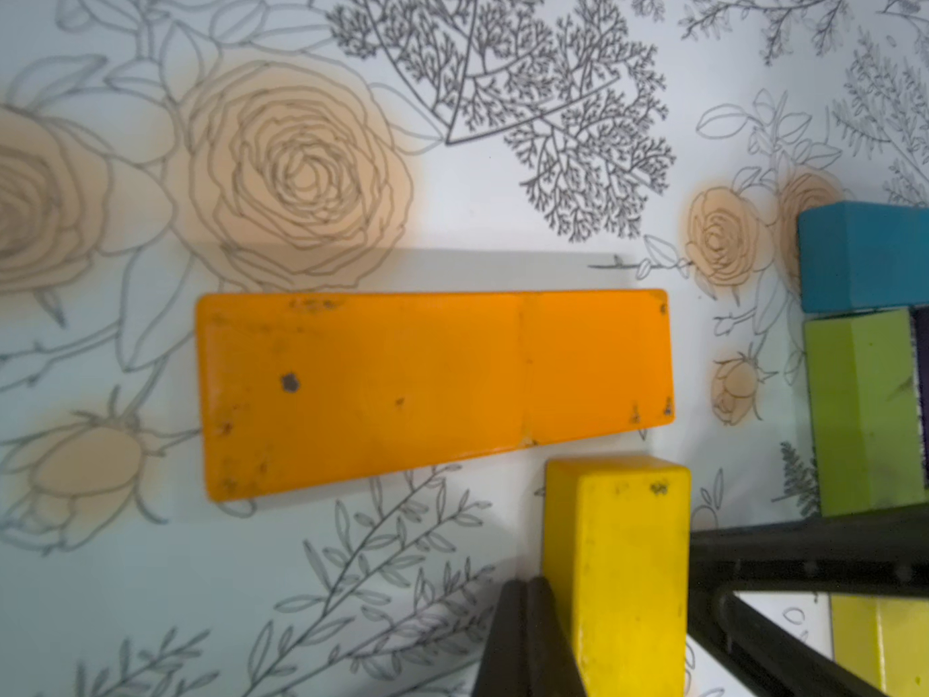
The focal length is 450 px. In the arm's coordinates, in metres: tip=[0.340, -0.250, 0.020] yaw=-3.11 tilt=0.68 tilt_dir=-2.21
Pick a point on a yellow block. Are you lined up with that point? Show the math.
Yellow block: pixel (617, 501)
Going straight down, the gripper lands at: (513, 594)
Error right in the picture: about 0.015 m
Error up in the picture: about 0.021 m
Picture right, in the arm's axes = (cos(yaw), sin(yaw)) = (cos(-3.11), sin(-3.11)) = (-1.000, -0.032)
Picture up, in the arm's axes = (-sin(yaw), cos(yaw)) = (0.032, -1.000)
Move = error right * picture right + error up * picture up = 0.015 * (-1.000, -0.032) + 0.021 * (0.032, -1.000) = (-0.014, -0.021) m
Target = tip + move = (0.340, -0.250) + (-0.014, -0.021) = (0.326, -0.271) m
Length of the move = sqrt((-0.014)^2 + (-0.021)^2) = 0.025 m
Lined up (within 0.02 m)? 0.025 >= 0.02, so no
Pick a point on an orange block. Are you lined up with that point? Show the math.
Orange block: pixel (344, 386)
Going straight down, the gripper lands at: (513, 594)
Error right in the picture: about -0.036 m
Error up in the picture: about 0.043 m
Picture right, in the arm's axes = (cos(yaw), sin(yaw)) = (cos(-3.11), sin(-3.11)) = (-1.000, -0.032)
Picture up, in the arm's axes = (-sin(yaw), cos(yaw)) = (0.032, -1.000)
Move = error right * picture right + error up * picture up = -0.036 * (-1.000, -0.032) + 0.043 * (0.032, -1.000) = (0.037, -0.042) m
Target = tip + move = (0.340, -0.250) + (0.037, -0.042) = (0.377, -0.292) m
Length of the move = sqrt(0.037^2 + (-0.042)^2) = 0.056 m
Lined up (within 0.02 m)? 0.056 >= 0.02, so no
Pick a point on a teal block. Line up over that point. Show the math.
Teal block: pixel (878, 254)
Going straight down, the gripper lands at: (513, 594)
Error right in the picture: about 0.109 m
Error up in the picture: about 0.076 m
Picture right, in the arm's axes = (cos(yaw), sin(yaw)) = (cos(-3.11), sin(-3.11)) = (-1.000, -0.032)
Picture up, in the arm's axes = (-sin(yaw), cos(yaw)) = (0.032, -1.000)
Move = error right * picture right + error up * picture up = 0.109 * (-1.000, -0.032) + 0.076 * (0.032, -1.000) = (-0.107, -0.079) m
Target = tip + move = (0.340, -0.250) + (-0.107, -0.079) = (0.233, -0.329) m
Length of the move = sqrt((-0.107)^2 + (-0.079)^2) = 0.133 m
Lined up before the move (within 0.02 m)? 0.133 >= 0.02, so no
